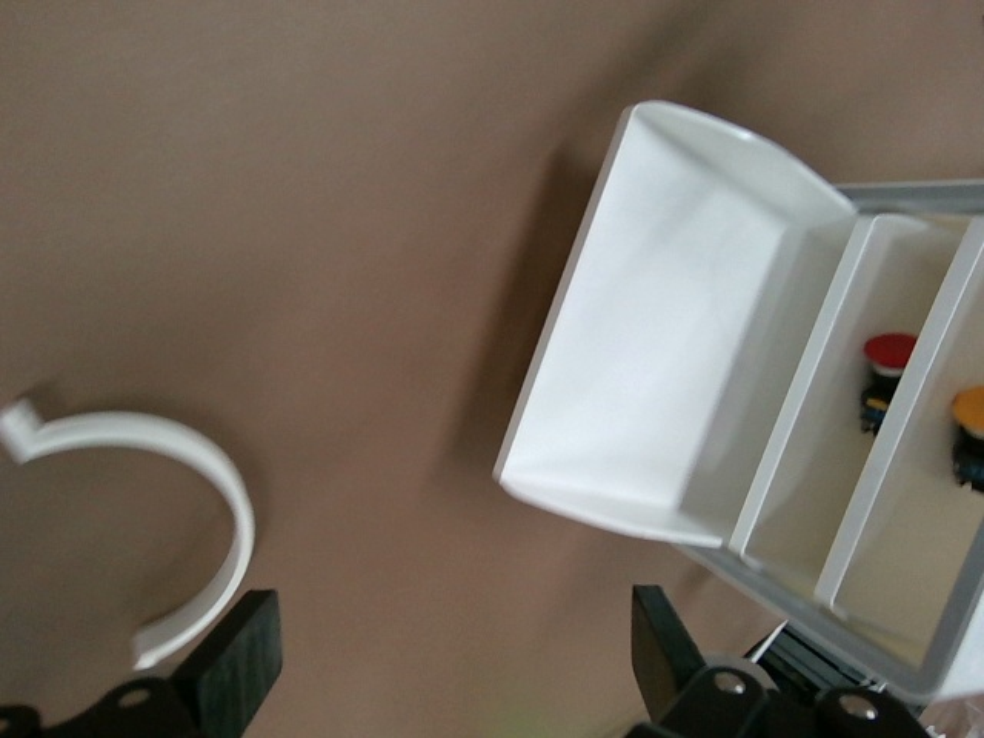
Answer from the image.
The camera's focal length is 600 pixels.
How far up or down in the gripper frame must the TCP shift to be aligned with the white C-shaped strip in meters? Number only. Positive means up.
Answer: 0.016
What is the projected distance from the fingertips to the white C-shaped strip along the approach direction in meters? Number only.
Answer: 0.155
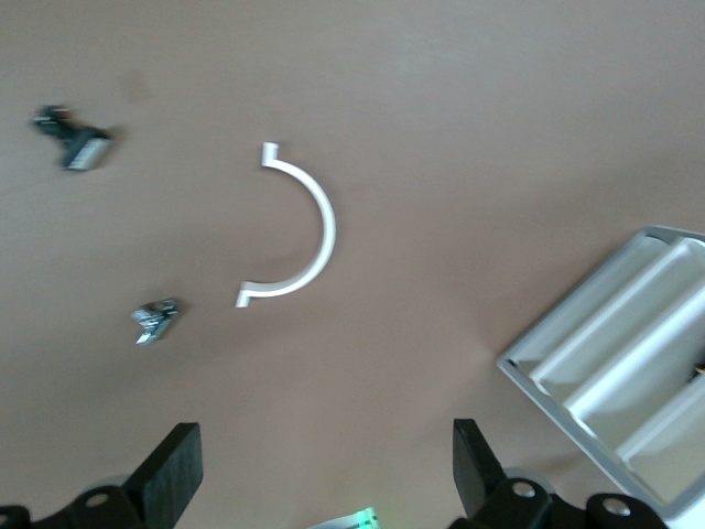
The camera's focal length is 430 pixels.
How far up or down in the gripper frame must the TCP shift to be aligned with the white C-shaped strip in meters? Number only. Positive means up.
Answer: 0.007
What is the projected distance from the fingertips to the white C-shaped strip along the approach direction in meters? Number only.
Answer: 0.354
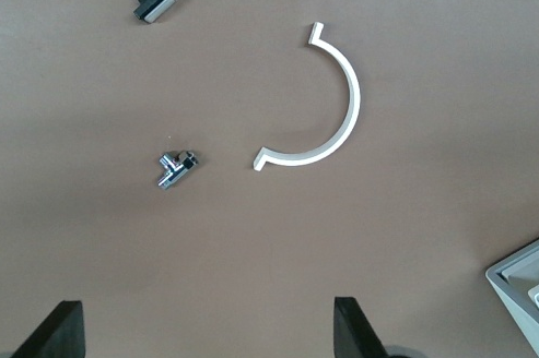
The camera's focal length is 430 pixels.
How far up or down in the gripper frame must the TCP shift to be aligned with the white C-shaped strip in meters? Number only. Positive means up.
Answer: 0.020
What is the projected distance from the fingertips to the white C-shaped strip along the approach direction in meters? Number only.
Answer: 0.382
